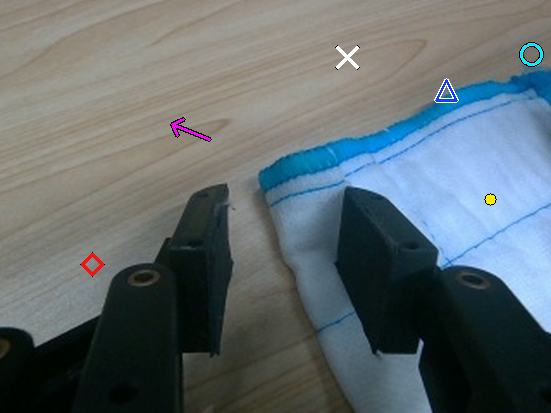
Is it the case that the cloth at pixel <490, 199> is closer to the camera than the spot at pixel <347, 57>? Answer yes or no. Yes.
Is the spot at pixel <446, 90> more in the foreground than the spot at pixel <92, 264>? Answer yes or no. No.
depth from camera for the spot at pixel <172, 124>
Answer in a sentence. Its depth is about 127mm.
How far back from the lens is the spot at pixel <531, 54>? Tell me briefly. Roughly 173mm from the viewpoint.
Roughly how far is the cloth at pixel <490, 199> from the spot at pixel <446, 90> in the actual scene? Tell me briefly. ~64mm
